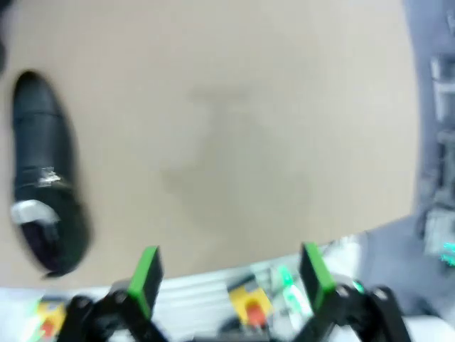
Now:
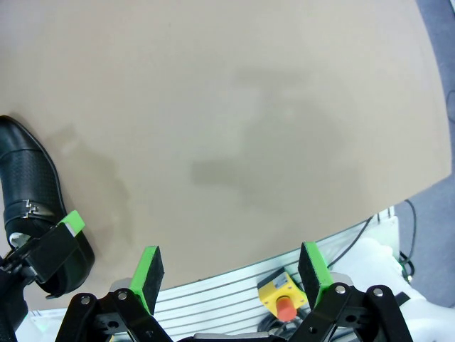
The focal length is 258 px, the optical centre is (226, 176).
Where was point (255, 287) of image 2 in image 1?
[224, 290]
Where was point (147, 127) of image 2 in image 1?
[184, 125]
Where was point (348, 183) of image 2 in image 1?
[333, 207]
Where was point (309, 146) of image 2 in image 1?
[311, 172]
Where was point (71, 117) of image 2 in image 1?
[107, 95]
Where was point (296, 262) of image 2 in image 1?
[266, 270]
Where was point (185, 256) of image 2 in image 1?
[186, 250]
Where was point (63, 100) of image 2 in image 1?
[103, 76]
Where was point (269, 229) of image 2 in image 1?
[265, 235]
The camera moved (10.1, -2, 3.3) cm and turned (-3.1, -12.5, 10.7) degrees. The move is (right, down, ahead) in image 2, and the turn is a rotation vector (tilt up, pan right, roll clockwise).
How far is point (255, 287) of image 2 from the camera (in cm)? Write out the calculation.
Match in image 1: (224, 290)
Lens distortion: too large to triangulate
Depth ≈ 53.0 cm
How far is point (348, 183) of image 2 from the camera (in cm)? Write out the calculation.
Match in image 1: (333, 207)
Lens distortion: too large to triangulate
Depth ≈ 32.7 cm
